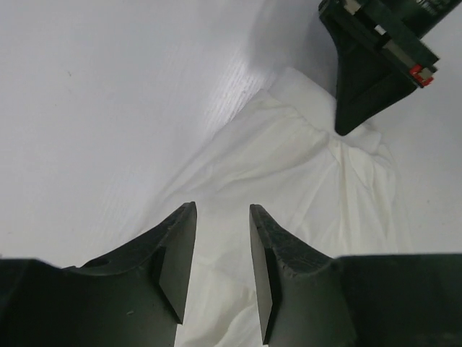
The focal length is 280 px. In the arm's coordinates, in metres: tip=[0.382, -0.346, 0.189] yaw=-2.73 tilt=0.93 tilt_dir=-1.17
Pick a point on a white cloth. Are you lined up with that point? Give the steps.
White cloth: at (329, 187)
Going straight down, the gripper lands at: (225, 198)
Error right in the image ~ 0.111 m
Error up in the image ~ 0.012 m
Image right, in the arm's axes = (cos(yaw), sin(yaw)) = (cos(-2.73), sin(-2.73)) = (-0.916, -0.400)
Image up, in the arm's axes = (-sin(yaw), cos(yaw)) = (0.400, -0.916)
Move = error right * image right + error up * image up = 0.111 * (-0.916, -0.400) + 0.012 * (0.400, -0.916) = (-0.097, -0.055) m
Target = tip + move = (0.382, -0.346) + (-0.097, -0.055) = (0.285, -0.401) m
Distance to move = sqrt((-0.097)**2 + (-0.055)**2) = 0.112 m
Lined up (within 0.02 m)? 0.112 >= 0.02, so no
